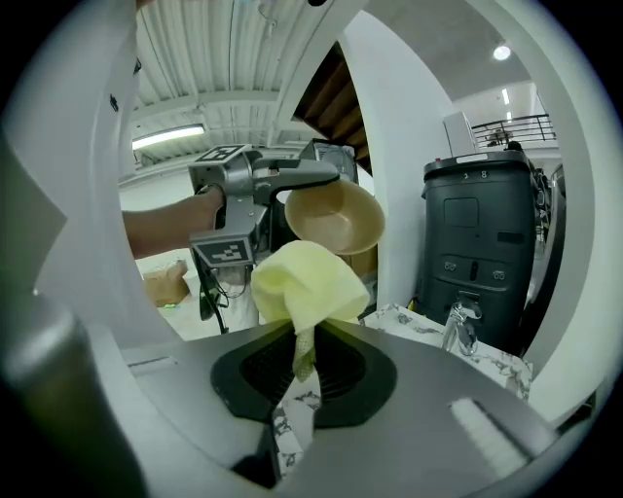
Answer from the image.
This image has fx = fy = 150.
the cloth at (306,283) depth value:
9.7 cm
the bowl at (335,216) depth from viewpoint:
21.1 cm
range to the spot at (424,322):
32.9 cm
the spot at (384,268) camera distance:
83.1 cm
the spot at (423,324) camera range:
32.6 cm
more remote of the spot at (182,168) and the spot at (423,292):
the spot at (182,168)
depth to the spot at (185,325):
152.4 cm
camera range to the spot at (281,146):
250.1 cm
